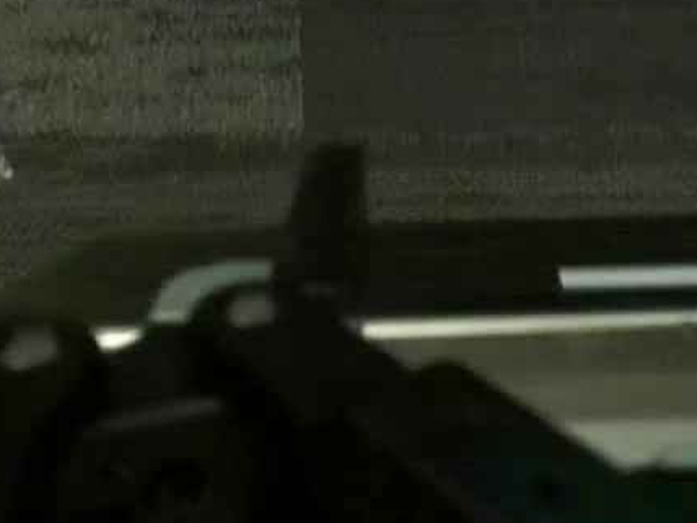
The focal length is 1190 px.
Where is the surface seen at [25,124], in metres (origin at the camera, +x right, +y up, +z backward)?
(-0.304, 0.132, -1.162)

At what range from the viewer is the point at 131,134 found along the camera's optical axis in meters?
1.15

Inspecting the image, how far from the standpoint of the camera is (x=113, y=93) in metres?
1.14

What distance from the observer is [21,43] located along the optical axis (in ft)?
3.75

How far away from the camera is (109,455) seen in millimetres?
111

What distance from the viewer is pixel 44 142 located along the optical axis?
1.16 metres

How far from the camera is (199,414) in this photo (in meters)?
0.11

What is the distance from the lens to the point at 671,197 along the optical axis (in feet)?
3.57

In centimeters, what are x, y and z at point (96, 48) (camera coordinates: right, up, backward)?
(-23.5, 20.2, -113.5)

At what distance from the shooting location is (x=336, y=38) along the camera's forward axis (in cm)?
110.0

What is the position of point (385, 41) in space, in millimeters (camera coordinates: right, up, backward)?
(34, 204, -1094)

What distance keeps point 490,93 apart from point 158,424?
1005 millimetres

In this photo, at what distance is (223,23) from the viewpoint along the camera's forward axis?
1.11 meters
